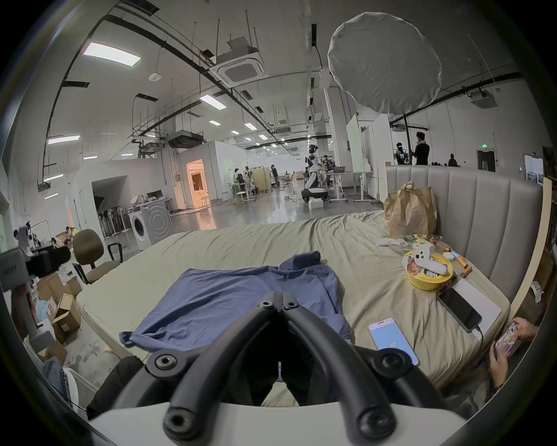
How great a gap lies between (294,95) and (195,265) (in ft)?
28.32

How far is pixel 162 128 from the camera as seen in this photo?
5.68 metres

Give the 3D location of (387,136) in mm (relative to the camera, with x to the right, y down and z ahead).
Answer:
(1818, -1456, 2113)

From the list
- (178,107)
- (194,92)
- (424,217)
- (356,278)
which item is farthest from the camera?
(178,107)

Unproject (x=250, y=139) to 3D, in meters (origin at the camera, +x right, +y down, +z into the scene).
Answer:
(-1.424, -4.175, 7.455)

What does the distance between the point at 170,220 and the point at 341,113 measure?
20.890 ft

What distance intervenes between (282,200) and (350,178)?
8.092ft

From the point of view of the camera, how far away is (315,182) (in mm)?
4326

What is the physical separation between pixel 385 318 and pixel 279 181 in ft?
25.42

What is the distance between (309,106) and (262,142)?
2.92 m

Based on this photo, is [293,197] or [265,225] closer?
[265,225]

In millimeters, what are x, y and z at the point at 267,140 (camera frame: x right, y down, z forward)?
(-583, -4114, 7503)

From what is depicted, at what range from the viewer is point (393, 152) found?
2068 millimetres

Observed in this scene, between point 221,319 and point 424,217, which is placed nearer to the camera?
point 221,319

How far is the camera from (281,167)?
7.64 m

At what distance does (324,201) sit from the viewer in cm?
413.9

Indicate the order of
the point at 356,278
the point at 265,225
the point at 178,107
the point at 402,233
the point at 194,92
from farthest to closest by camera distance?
the point at 178,107, the point at 194,92, the point at 265,225, the point at 402,233, the point at 356,278

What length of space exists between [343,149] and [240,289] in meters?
6.15

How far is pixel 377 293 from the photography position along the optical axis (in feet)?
1.34

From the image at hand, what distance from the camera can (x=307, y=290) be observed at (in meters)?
0.48

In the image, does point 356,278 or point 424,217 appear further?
point 424,217

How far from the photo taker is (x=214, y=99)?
358.6 centimetres

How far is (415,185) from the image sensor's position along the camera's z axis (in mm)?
701
